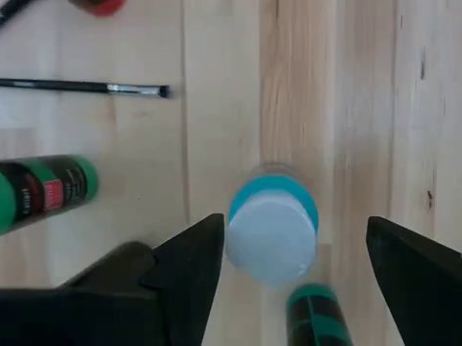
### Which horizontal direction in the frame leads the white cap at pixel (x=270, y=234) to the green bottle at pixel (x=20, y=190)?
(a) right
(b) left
b

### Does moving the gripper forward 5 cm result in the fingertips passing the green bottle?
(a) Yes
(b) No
a

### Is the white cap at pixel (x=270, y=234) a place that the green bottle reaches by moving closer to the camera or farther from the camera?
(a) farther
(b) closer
b

